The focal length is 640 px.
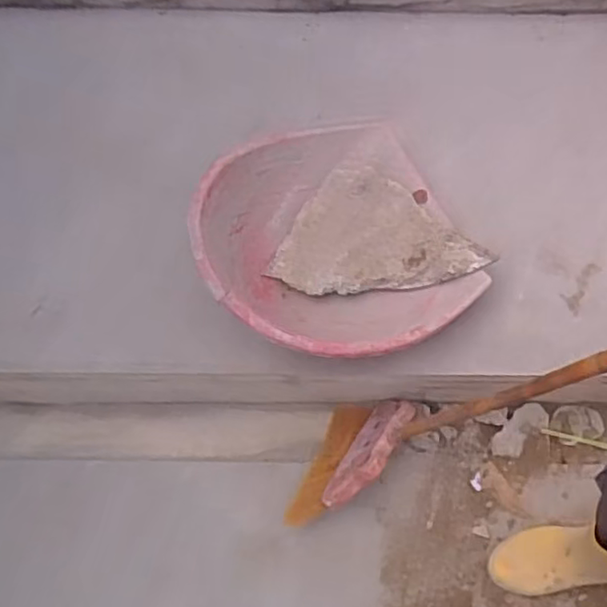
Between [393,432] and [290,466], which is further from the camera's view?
[290,466]

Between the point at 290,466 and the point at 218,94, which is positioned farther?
the point at 218,94

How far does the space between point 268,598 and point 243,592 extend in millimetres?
51

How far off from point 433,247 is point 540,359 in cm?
26.4

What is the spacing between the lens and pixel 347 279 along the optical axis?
3.468 ft

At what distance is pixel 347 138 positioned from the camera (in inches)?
45.65

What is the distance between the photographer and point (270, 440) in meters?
1.256

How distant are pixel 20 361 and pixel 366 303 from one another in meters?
0.577

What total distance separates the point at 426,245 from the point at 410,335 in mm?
167

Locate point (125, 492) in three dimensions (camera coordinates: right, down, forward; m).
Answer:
(-0.333, 0.362, 1.318)

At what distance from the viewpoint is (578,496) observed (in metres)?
1.127

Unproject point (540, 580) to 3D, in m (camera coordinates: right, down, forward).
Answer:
(0.393, 0.458, 1.033)

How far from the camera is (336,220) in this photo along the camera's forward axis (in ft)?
3.622

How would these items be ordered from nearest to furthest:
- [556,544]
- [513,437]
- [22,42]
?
[556,544] < [513,437] < [22,42]

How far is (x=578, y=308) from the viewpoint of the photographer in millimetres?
1054

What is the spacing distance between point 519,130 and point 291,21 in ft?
1.779

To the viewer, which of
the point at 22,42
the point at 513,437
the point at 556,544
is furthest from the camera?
the point at 22,42

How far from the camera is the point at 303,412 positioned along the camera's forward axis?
1279 millimetres

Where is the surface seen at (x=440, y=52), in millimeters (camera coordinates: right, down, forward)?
(286, -519, 1288)

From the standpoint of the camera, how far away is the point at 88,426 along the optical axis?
1.339 m

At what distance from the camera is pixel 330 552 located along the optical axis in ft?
3.823

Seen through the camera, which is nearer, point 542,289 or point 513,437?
point 542,289

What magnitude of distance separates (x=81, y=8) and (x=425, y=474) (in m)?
1.202
